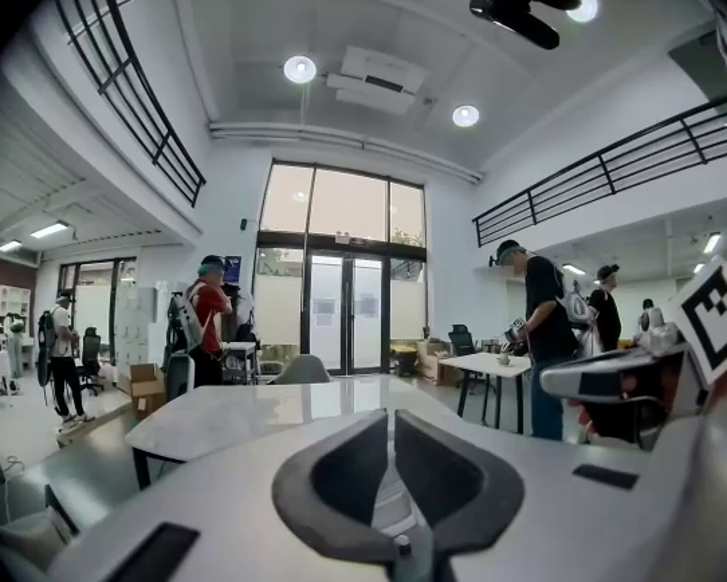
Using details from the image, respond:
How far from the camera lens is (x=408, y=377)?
3422 mm

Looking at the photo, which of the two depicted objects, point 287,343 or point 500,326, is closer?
point 287,343

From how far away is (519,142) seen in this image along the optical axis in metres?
3.104

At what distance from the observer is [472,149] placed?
3858mm

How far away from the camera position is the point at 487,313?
4007 mm

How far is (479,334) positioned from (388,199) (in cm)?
356.5

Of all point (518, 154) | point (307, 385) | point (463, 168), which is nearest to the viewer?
point (307, 385)

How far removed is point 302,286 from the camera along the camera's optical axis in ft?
11.736

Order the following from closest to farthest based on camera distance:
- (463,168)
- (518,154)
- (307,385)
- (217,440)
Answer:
(217,440), (307,385), (518,154), (463,168)

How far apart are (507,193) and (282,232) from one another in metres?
4.562

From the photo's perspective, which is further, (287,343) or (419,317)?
(419,317)

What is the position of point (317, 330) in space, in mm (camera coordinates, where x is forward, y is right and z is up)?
(3534, -831, -696)

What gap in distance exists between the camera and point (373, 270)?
393.5 centimetres

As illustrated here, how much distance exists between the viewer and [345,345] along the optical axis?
3.601m

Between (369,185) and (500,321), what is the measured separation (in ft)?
14.077

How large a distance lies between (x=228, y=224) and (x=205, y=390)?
323.8cm

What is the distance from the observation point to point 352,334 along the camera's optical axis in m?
3.662

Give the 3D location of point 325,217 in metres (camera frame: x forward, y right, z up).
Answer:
(3.835, -0.745, 1.412)

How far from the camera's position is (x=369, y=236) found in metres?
3.989

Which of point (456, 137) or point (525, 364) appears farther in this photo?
point (456, 137)

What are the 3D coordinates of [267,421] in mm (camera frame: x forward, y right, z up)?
(605, -352, -453)

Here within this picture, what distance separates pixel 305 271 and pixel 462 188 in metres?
4.140

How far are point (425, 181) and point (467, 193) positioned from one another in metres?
1.105
